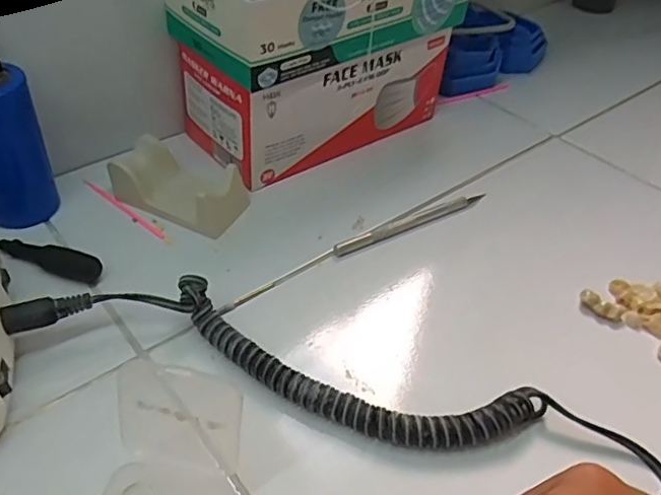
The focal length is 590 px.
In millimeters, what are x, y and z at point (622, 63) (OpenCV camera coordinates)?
(362, -229, 763)

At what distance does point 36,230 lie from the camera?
0.395 meters

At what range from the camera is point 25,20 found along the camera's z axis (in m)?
0.496

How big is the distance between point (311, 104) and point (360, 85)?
1.73 inches

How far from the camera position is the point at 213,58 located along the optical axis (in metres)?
0.395

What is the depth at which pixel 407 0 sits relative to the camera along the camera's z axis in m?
0.423

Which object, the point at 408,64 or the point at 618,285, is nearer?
the point at 618,285

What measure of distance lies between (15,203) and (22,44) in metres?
0.200

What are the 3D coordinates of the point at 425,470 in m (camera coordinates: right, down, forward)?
(0.047, 0.110, 0.297)

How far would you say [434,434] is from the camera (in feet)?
0.971

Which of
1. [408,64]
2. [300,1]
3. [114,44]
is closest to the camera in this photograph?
[300,1]

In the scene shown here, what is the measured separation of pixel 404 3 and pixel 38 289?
0.313 metres

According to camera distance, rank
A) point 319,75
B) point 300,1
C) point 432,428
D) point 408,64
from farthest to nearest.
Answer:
1. point 408,64
2. point 319,75
3. point 300,1
4. point 432,428

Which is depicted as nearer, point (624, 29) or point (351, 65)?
point (351, 65)

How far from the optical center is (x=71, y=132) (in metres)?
0.542

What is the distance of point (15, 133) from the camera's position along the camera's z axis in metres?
0.364

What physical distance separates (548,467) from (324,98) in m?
0.279

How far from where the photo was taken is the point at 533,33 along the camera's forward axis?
0.600 meters

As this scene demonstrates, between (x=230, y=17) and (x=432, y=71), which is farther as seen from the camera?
(x=432, y=71)

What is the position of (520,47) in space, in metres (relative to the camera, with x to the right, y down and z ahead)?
(0.184, -0.195, 0.590)

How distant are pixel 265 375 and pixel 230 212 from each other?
5.40 inches

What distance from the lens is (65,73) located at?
20.67 inches
